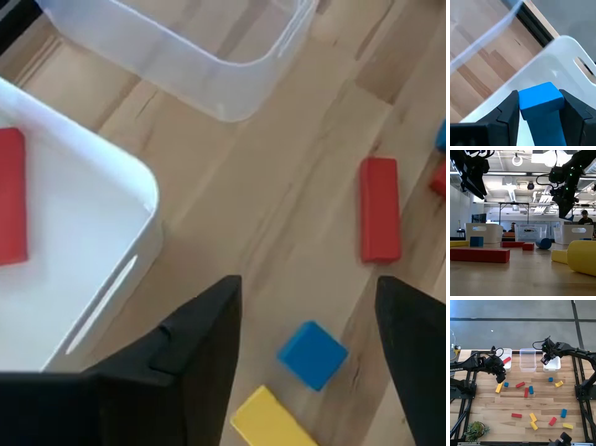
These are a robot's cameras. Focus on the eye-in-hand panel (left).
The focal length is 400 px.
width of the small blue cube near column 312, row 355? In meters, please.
0.034 meters
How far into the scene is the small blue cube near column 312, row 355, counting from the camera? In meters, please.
0.241 meters
